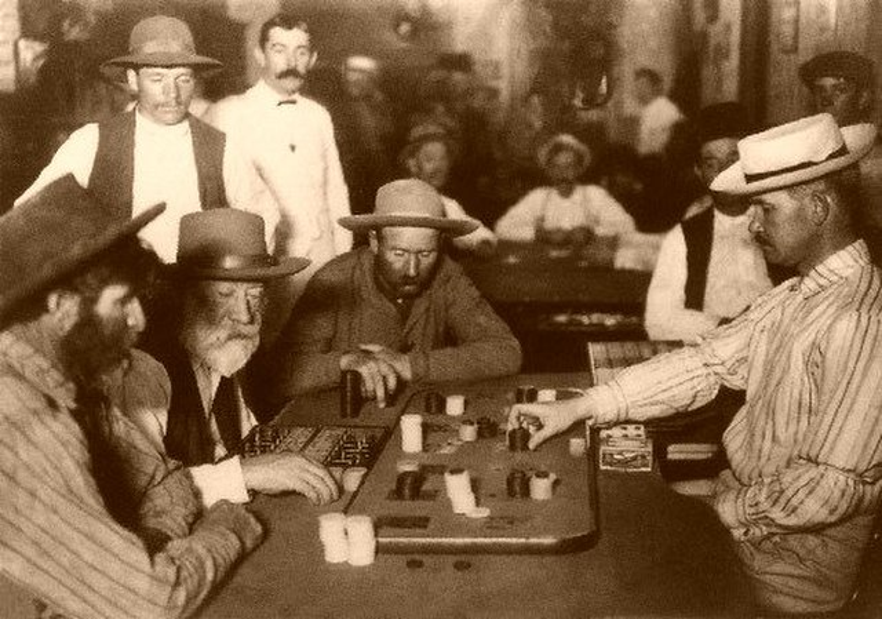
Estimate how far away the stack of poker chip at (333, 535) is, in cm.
184.3
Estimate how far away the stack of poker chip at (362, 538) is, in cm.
183.6
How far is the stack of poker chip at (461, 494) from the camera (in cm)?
204.1
